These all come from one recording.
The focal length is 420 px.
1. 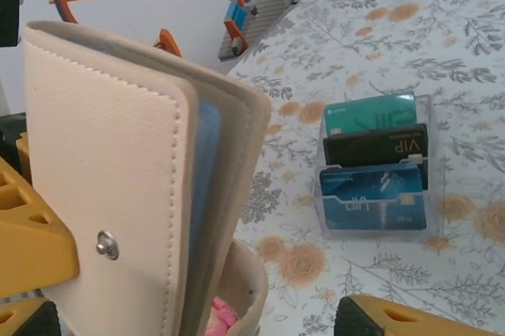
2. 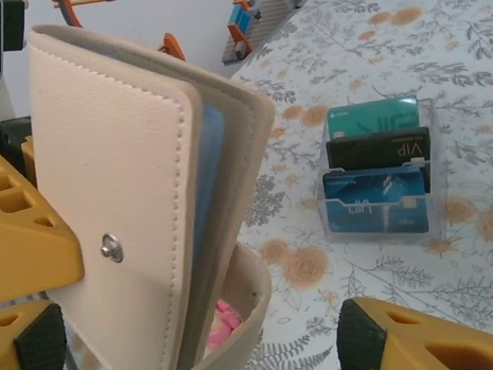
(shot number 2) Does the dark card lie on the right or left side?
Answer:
right
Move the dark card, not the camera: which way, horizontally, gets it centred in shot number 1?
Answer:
left
